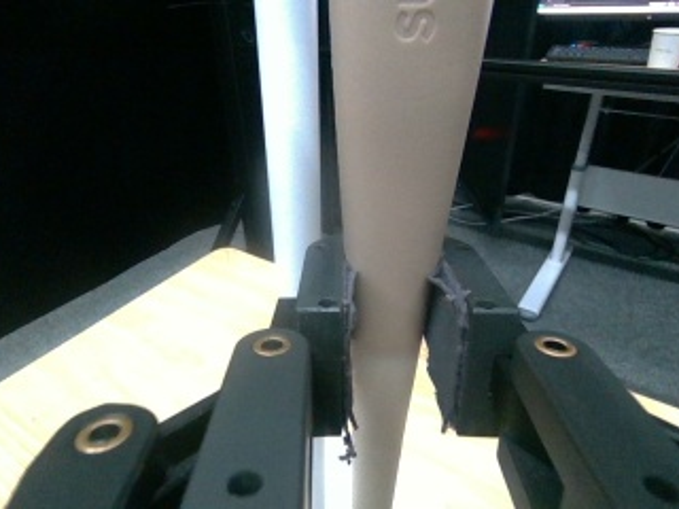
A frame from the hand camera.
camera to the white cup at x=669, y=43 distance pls around 93.2 cm
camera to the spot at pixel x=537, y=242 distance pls around 183.6 cm
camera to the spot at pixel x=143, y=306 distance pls around 59.9 cm
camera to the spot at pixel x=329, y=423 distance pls around 8.1 cm
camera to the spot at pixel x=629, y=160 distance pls around 160.6 cm
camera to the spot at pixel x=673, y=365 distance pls around 125.8 cm
